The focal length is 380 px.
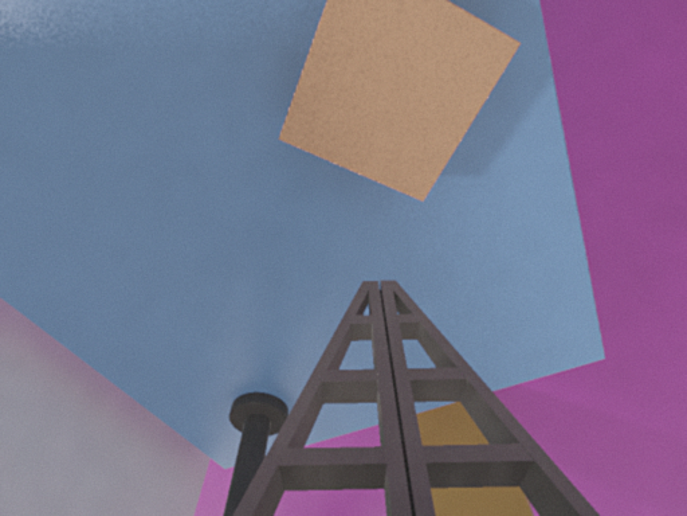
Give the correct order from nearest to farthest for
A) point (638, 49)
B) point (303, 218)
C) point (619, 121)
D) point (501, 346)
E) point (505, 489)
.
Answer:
point (303, 218)
point (501, 346)
point (638, 49)
point (619, 121)
point (505, 489)

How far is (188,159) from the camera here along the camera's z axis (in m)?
0.376

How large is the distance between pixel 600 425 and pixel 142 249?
6.540 ft

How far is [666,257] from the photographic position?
1187 mm

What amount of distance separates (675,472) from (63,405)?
261.5 centimetres

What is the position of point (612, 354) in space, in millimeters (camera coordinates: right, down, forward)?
(1007, 359, 1431)

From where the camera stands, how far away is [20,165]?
1.246 ft

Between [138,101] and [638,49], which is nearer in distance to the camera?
[138,101]

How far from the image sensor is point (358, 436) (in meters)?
1.732

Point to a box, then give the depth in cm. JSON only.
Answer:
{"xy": [395, 88], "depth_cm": 28.4}

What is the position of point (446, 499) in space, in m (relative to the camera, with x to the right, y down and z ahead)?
(0.323, 0.759, 1.204)

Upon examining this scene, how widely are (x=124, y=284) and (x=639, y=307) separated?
152.9 centimetres

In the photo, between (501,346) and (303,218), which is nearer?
(303,218)

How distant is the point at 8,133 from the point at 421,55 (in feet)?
1.262

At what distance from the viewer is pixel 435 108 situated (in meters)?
0.292

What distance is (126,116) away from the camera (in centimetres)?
35.3

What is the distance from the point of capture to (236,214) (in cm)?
41.0

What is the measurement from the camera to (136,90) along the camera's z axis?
0.341 m
